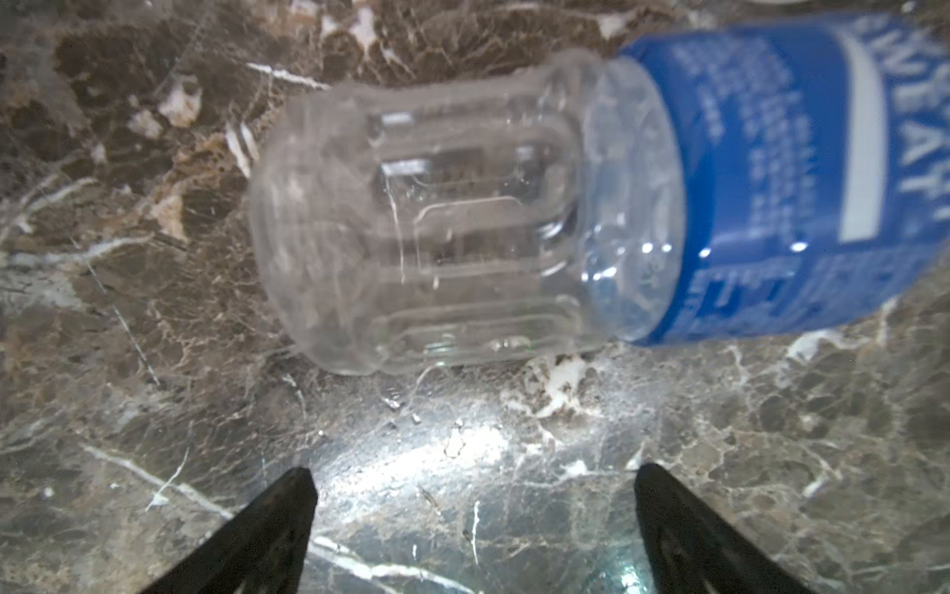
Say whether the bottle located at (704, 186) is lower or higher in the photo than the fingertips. Higher.
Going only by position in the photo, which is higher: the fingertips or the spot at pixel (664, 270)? The spot at pixel (664, 270).
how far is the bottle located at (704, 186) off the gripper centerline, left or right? Right: 38mm.
